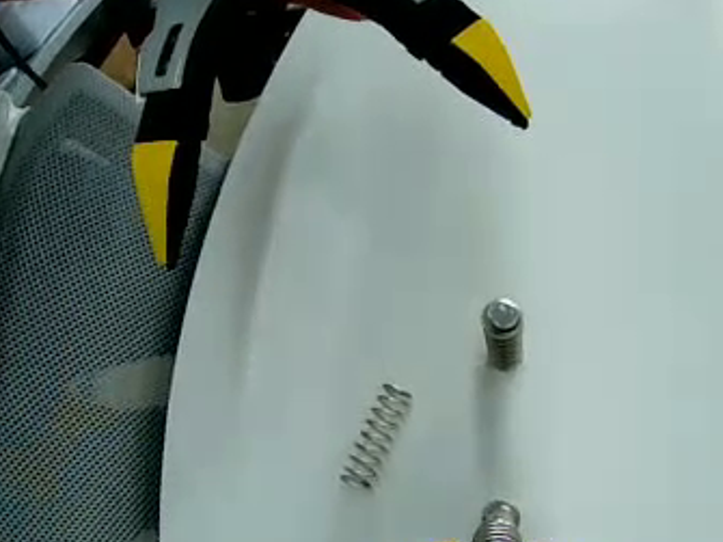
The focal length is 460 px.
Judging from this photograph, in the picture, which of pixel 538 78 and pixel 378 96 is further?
pixel 378 96

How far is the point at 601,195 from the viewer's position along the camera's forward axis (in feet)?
0.76

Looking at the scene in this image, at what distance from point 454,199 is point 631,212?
101 mm

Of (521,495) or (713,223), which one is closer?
(521,495)

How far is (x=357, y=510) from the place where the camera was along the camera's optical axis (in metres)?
0.20

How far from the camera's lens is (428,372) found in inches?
8.60

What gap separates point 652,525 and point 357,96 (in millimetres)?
324

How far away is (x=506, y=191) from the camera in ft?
0.82

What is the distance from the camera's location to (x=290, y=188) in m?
0.30

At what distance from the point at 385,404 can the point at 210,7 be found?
201 millimetres

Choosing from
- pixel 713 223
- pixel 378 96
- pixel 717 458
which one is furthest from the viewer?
pixel 378 96

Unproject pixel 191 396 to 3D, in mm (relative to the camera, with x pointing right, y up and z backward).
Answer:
(-105, -69, -255)

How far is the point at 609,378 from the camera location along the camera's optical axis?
0.19 m

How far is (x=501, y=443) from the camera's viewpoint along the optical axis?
193 mm

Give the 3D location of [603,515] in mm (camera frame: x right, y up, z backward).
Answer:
(105, -110, -164)

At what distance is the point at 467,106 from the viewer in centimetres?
28.7

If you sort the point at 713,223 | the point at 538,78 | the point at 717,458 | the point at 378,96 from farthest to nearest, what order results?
1. the point at 378,96
2. the point at 538,78
3. the point at 713,223
4. the point at 717,458

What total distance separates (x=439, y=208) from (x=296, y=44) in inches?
9.21

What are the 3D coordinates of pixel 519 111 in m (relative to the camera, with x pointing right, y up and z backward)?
(0.060, 0.066, -0.169)

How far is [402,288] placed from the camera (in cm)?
24.2

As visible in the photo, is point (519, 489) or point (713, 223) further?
point (713, 223)

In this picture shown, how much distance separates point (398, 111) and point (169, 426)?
0.812 ft

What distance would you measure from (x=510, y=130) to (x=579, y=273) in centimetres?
10.6
